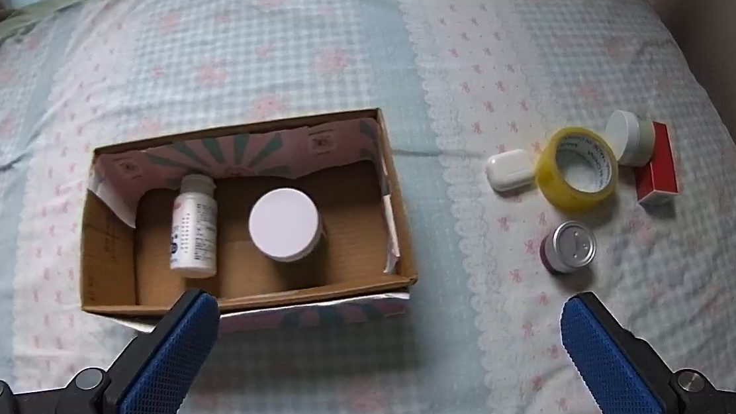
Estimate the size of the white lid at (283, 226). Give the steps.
Real size ≈ 6.9 cm
Opposite edges: (260, 250), (310, 199)
Size in pixels = √((310 − 260)² + (250 − 199)²) = 71 px
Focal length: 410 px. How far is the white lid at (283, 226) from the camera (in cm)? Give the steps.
Depth = focal length × real size ÷ size in pixels = 410 × 6.9 ÷ 71 = 39.8 cm
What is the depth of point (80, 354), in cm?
34.3
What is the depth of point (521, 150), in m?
0.467
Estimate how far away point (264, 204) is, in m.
0.383
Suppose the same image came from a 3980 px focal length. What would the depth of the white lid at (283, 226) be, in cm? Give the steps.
Depth = focal length × real size ÷ size in pixels = 3980 × 6.9 ÷ 71 = 386.8 cm
